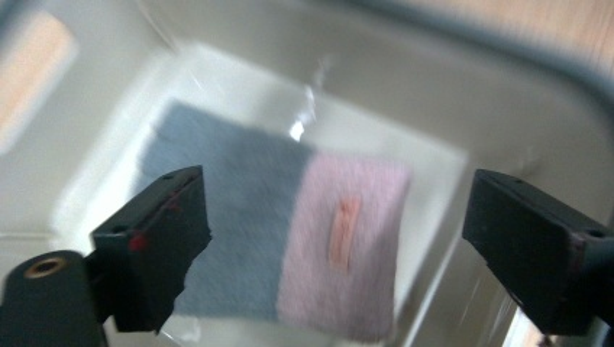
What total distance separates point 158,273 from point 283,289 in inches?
3.38

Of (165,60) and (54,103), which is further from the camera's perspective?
(165,60)

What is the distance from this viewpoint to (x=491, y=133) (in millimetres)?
153

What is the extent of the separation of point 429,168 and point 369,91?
56 millimetres

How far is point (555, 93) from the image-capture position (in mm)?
110

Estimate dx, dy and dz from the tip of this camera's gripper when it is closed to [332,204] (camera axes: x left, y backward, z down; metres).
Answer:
(-0.002, -0.030, 0.007)

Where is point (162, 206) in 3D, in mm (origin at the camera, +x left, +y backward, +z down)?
(32, -70, 7)

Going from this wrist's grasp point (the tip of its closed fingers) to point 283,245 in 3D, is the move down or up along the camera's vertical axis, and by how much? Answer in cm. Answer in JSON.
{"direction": "down", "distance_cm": 2.7}

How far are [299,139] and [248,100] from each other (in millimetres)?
45

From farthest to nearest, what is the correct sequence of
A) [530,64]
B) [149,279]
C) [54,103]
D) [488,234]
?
1. [54,103]
2. [530,64]
3. [488,234]
4. [149,279]

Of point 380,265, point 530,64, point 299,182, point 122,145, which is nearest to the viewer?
point 530,64

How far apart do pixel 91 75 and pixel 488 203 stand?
225 millimetres

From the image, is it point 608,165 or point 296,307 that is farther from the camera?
point 296,307

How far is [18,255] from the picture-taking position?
0.595 feet

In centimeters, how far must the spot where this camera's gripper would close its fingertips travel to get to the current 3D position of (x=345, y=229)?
3.0

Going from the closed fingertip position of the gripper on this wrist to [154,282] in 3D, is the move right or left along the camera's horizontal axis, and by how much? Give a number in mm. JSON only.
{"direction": "left", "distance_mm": 42}

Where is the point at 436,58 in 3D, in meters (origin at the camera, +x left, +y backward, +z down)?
(-0.053, -0.127, -0.047)

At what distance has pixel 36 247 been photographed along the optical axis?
0.194 m

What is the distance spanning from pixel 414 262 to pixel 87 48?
0.746 feet

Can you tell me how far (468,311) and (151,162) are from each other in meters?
0.192

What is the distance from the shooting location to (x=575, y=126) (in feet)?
0.372

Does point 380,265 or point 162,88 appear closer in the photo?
point 380,265

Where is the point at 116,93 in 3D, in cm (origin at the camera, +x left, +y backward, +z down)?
(13.0, -21.3, -5.5)

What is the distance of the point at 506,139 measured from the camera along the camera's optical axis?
0.492 feet

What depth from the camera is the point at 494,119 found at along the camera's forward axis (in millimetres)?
142

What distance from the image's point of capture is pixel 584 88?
0.337 feet

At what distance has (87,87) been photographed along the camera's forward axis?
196 mm
